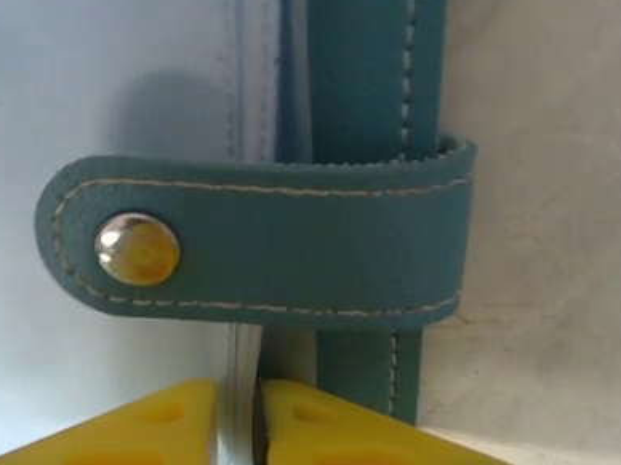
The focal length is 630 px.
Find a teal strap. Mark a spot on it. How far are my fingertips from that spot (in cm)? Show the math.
Where the fingertips would meet: at (237, 411), depth ~ 9.3 cm
Teal strap: at (316, 245), depth ~ 6.9 cm
Ahead = object depth - fingertip depth = 6.9 - 9.3 = -2.4 cm
Right of the fingertips ~ 0.8 cm
Down from the fingertips ~ -2.7 cm
Distance = sqrt(ahead**2 + right**2 + down**2) = sqrt((-2.4)**2 + 0.8**2 + (-2.7)**2) = 3.7 cm
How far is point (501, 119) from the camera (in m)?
0.075
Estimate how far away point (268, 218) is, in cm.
6.8
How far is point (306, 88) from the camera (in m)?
0.072
